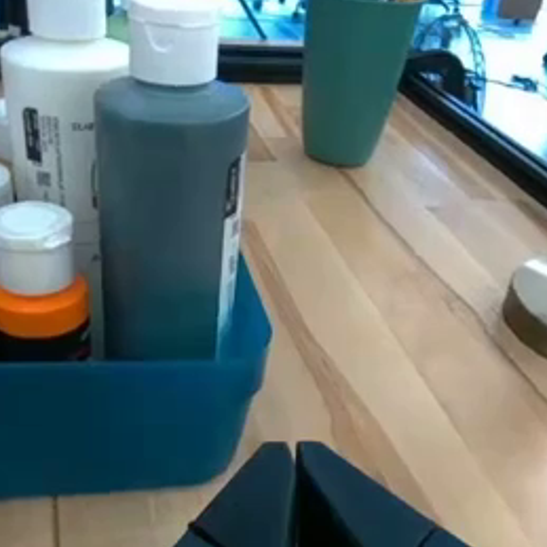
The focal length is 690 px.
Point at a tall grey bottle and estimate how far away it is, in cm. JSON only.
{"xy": [172, 115], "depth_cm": 20.3}
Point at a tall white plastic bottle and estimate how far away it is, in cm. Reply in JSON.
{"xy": [64, 60], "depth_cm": 23.3}
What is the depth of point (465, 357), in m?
0.353
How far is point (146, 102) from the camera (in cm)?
20.6
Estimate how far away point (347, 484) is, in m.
0.088
